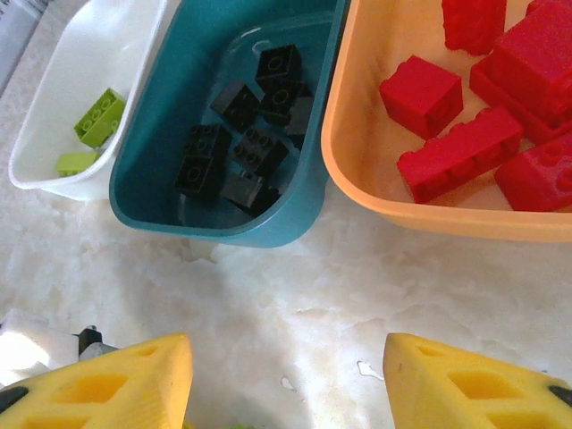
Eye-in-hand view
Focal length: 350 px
Q1. how far away is the spot at x=464, y=129 from the camera in this shot
a) 10.8 cm b) 3.3 cm c) 19.5 cm d) 6.0 cm
A1. c

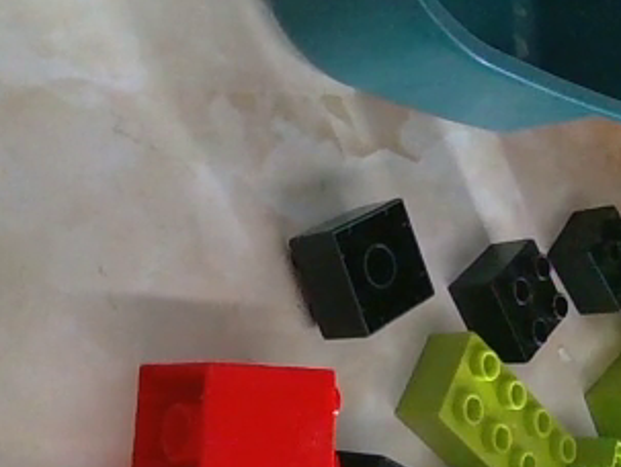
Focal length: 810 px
Q2. how far away is the spot at x=396, y=74 from the camera in this shot
a) 48.9 cm b) 24.1 cm c) 34.3 cm d) 16.9 cm
A2. b

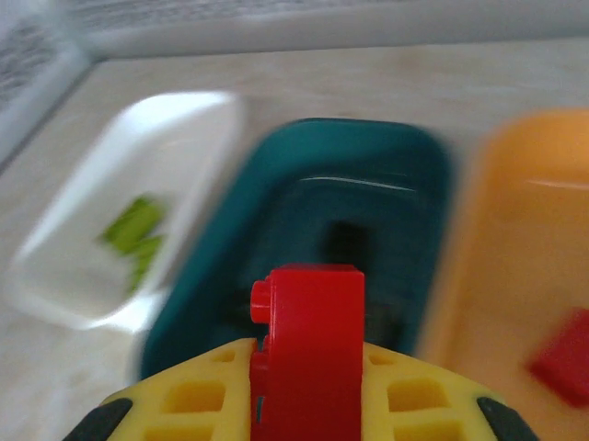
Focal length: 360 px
Q3. how far away is the spot at x=164, y=374 from the camera in this shot
a) 7.0 cm b) 13.4 cm c) 3.7 cm
A3. a

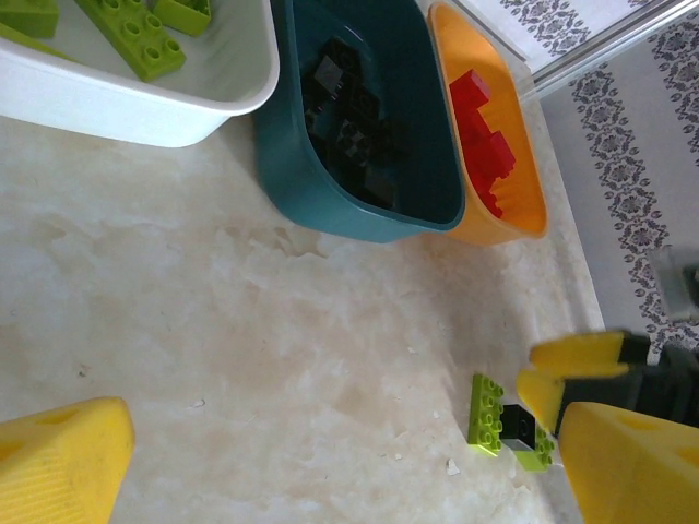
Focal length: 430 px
Q4. how far away is the spot at x=315, y=123 from the camera in this shot
a) 3.8 cm b) 7.8 cm c) 16.0 cm d) 32.9 cm
A4. d

